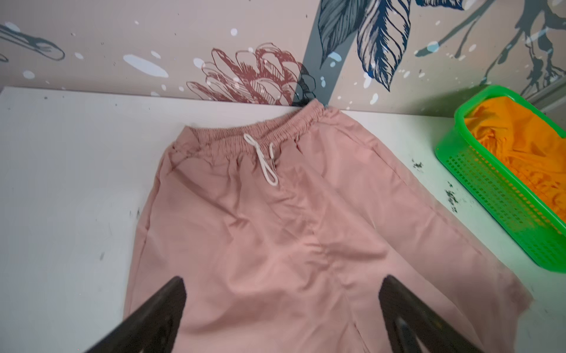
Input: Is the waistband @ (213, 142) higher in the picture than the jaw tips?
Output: Yep
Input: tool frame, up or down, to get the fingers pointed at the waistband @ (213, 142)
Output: Down
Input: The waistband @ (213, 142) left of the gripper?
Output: Yep
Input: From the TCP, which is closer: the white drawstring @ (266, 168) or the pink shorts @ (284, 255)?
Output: pink shorts
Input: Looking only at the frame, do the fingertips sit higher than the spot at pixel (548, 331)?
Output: Yep
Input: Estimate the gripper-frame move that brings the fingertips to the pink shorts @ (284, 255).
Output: Right by 0.6 cm, down by 15.7 cm and forward by 15.8 cm
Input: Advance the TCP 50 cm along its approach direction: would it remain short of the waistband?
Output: Nope
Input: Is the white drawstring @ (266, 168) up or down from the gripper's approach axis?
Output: Down
